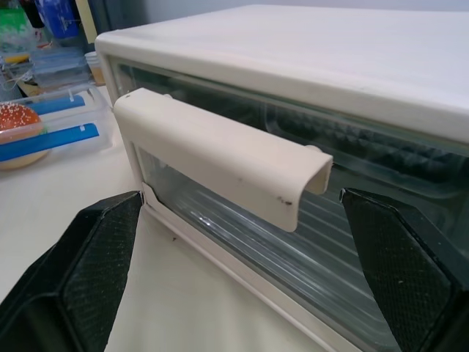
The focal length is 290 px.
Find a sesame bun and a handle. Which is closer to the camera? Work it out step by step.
Sesame bun: at (15, 115), depth ≈ 38.9 cm
Handle: at (262, 171), depth ≈ 10.6 cm
Compare the depths: 10.6 < 38.9
Answer: handle
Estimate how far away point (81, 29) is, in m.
0.86
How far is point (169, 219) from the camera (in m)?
0.27
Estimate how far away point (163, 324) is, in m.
0.23
